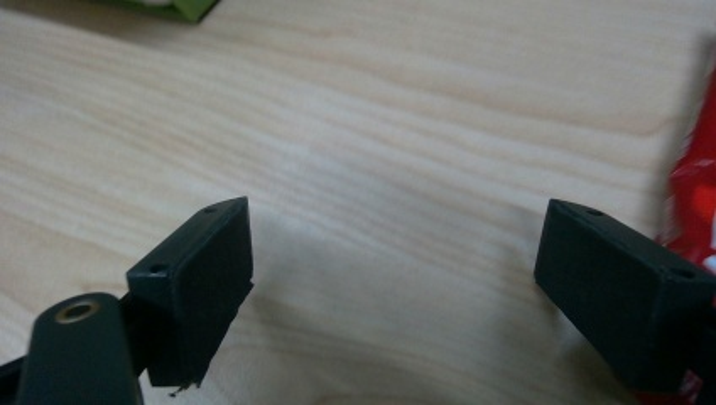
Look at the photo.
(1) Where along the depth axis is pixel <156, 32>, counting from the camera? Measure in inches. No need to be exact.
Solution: 7 inches
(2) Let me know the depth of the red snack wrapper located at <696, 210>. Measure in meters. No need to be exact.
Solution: 0.09 meters
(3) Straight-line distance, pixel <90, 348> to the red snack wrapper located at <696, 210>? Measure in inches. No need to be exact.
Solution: 5 inches
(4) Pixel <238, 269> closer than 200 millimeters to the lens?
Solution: yes
